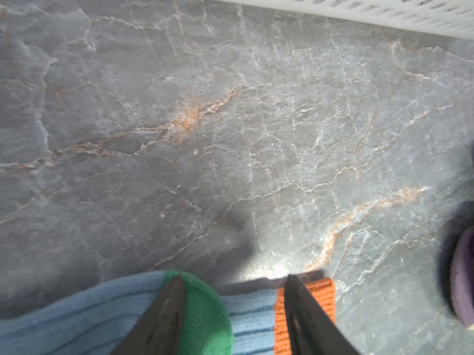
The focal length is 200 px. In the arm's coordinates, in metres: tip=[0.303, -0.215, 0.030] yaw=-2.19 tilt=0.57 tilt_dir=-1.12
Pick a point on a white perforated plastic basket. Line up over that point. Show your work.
White perforated plastic basket: at (465, 19)
Where the gripper would land: (222, 274)
Gap right in the picture ≈ 0.142 m
Gap up in the picture ≈ 0.139 m
Picture right, in the arm's axes = (cos(yaw), sin(yaw)) = (cos(-2.19), sin(-2.19)) = (-0.580, -0.814)
Picture up, in the arm's axes = (-sin(yaw), cos(yaw)) = (0.814, -0.580)
Move = gap right · picture right + gap up · picture up = 0.142 · (-0.580, -0.814) + 0.139 · (0.814, -0.580) = (0.031, -0.196) m
New position = tip + move = (0.303, -0.215) + (0.031, -0.196) = (0.334, -0.411) m
Length of the move = √(0.031² + (-0.196)²) = 0.198 m
Lined up before moving (within 0.02 m)? 0.198 ≥ 0.02, so no
